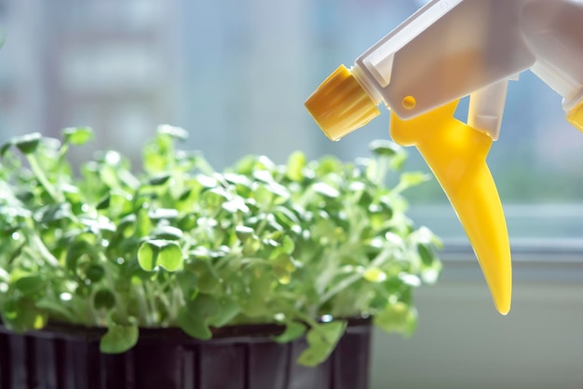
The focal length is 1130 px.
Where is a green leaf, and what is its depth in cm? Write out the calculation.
Pixel: (321, 342)
Opposite edges: (303, 365), (340, 320)
Size in pixels = sqrt((340 - 303)^2 + (365 - 320)^2) = 58 px
True size ≈ 1.9 cm
Depth = focal length * true size / size in pixels = 1130 * 1.9 / 58 = 37.0 cm
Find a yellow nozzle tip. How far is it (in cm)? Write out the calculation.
Pixel: (341, 104)
Opposite edges: (330, 75), (351, 131)
Size in pixels = sqrt((351 - 330)^2 + (131 - 75)^2) = 60 px
True size ≈ 1.6 cm
Depth = focal length * true size / size in pixels = 1130 * 1.6 / 60 = 30.1 cm
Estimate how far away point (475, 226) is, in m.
0.307
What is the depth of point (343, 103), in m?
0.300
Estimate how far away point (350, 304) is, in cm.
41.3
